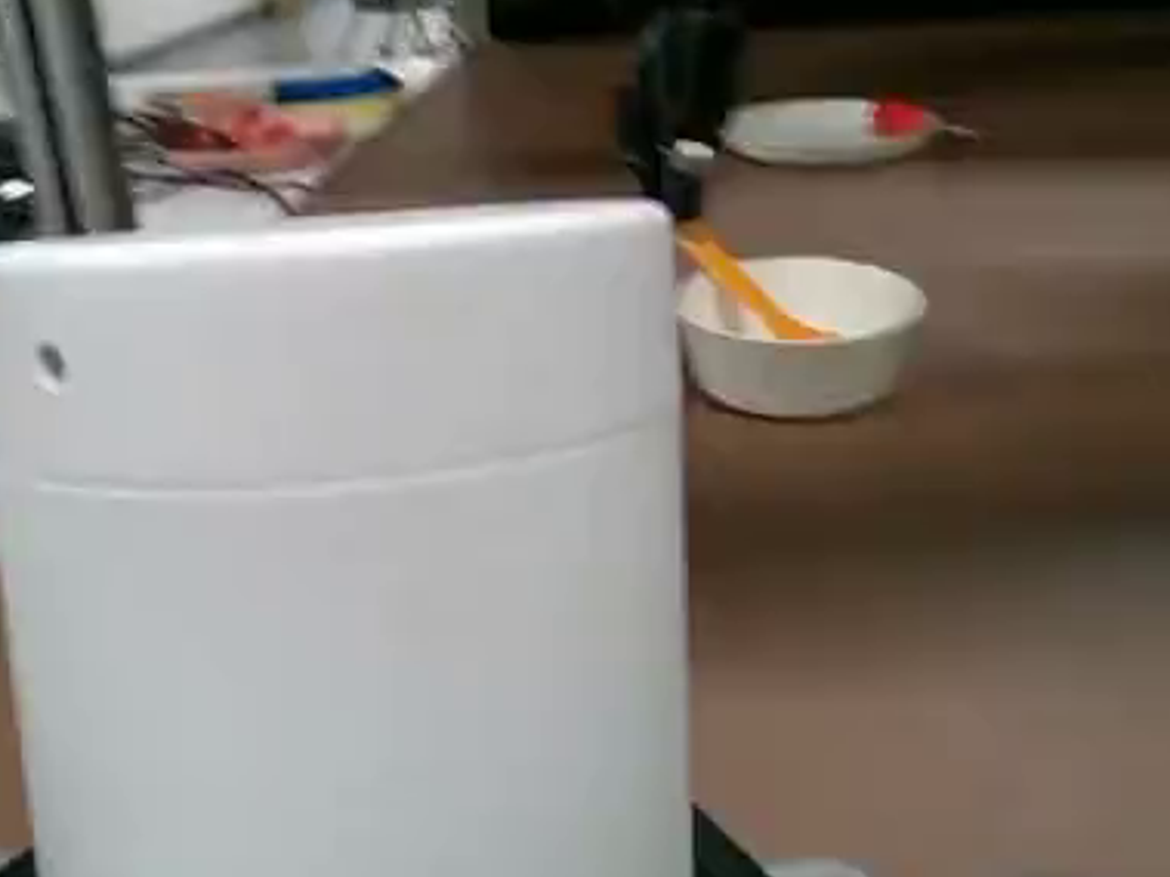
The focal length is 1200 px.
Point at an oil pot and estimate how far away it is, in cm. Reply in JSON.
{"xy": [341, 643], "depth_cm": 8.1}
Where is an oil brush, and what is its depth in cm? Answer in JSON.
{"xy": [745, 288], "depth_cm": 62.3}
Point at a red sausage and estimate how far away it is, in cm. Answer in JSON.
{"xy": [899, 112], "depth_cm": 104.9}
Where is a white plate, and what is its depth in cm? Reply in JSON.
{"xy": [822, 131], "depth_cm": 104.9}
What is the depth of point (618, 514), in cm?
8.9
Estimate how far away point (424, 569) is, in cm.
8.2
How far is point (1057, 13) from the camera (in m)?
1.581
